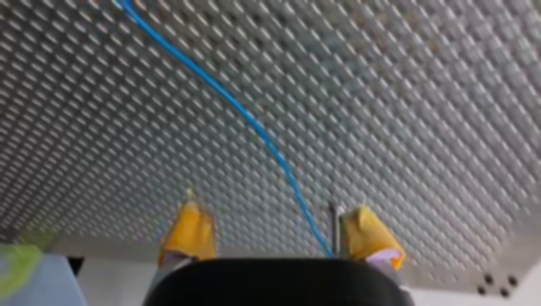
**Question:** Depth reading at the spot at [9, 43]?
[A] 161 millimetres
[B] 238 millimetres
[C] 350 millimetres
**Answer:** C

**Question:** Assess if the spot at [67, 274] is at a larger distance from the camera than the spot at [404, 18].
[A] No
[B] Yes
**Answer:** B

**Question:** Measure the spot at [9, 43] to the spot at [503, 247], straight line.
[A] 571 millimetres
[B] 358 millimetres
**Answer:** A

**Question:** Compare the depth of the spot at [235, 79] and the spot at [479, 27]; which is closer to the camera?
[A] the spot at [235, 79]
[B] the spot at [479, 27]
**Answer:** B

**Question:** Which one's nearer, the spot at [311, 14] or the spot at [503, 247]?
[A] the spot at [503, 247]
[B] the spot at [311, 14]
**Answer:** B

